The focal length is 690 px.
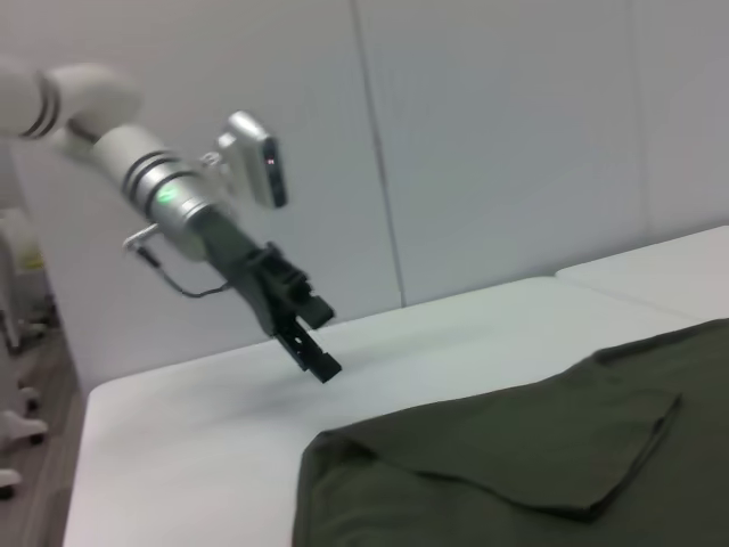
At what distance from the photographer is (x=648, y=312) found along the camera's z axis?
732 millimetres

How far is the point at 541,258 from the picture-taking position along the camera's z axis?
0.956 m

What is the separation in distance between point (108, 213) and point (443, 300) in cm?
41.8

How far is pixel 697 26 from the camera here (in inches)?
37.84

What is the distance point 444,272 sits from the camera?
2.989ft

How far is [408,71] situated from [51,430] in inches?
95.46

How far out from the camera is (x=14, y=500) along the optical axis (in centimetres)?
217.5

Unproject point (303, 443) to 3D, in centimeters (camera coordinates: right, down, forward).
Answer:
(-5.5, 13.8, 56.3)

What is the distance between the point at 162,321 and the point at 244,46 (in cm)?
32.6

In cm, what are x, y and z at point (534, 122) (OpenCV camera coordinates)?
(21.4, -20.0, 91.0)

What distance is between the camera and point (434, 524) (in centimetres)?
41.8

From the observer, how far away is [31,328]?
13.088 feet

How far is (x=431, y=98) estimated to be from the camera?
85.7 cm

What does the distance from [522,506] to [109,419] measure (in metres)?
0.429

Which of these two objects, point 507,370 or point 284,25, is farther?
point 284,25

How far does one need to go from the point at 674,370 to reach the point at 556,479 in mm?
195

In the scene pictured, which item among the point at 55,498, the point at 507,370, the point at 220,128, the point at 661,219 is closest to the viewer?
the point at 507,370

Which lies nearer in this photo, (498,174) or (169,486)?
(169,486)

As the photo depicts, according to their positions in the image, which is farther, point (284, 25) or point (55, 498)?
point (55, 498)

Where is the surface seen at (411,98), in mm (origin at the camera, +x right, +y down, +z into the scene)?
(50, -217, 849)

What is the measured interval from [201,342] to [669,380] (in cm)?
51.0

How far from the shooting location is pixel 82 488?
1.801 feet

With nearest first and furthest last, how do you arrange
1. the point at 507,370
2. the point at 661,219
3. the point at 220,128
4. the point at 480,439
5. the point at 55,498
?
the point at 480,439 → the point at 507,370 → the point at 220,128 → the point at 661,219 → the point at 55,498
